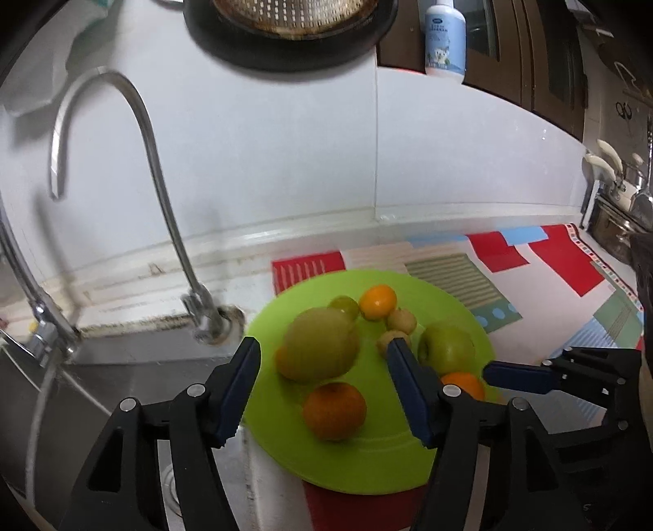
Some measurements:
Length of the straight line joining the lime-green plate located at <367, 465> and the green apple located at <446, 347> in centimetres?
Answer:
9.8 cm
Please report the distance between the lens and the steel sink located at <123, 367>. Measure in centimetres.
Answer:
21.7 cm
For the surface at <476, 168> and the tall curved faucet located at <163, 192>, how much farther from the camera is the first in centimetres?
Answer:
14.9 cm
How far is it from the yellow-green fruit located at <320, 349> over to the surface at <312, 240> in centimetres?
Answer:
18.5 cm
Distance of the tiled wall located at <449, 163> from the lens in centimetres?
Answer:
29.8 cm
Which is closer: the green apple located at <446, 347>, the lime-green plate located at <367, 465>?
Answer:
the lime-green plate
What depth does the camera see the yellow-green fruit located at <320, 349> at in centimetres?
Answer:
15.4 cm
